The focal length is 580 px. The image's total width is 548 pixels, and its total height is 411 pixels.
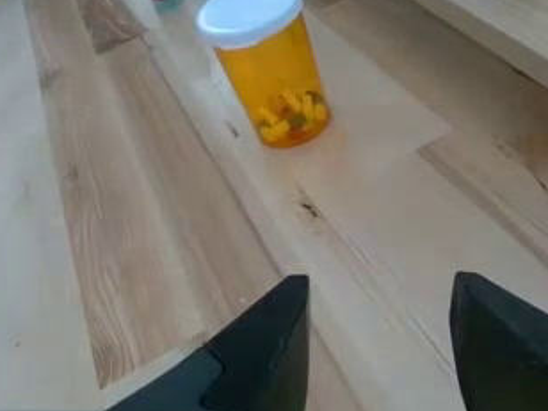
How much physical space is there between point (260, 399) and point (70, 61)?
41.0 cm

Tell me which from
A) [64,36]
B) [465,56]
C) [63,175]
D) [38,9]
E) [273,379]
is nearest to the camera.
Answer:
[273,379]

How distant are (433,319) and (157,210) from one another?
145 mm

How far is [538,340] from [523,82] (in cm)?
21.6

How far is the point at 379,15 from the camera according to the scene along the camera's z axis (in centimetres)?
33.5

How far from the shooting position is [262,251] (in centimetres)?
24.1

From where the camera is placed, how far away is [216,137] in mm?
305

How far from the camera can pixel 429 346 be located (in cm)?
18.7

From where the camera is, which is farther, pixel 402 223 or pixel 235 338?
pixel 402 223

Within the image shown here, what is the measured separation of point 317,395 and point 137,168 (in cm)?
16.8

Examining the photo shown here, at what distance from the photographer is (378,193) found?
24.1cm

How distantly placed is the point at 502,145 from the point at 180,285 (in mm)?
148

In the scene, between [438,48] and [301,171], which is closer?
[301,171]

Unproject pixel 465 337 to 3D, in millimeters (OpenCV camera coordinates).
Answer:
(31, 22, 92)

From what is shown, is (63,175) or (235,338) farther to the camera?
(63,175)

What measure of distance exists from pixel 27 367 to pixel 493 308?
211mm

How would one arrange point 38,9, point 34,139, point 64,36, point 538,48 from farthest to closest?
point 38,9 > point 64,36 > point 34,139 > point 538,48

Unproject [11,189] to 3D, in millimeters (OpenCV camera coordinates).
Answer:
(-145, -9, 336)

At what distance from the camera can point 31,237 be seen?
29.9cm

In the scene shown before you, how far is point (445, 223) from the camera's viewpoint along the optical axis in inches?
8.61

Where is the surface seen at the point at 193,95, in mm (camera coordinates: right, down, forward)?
(-46, -64, 341)

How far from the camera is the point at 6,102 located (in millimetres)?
415

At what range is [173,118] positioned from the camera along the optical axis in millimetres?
330
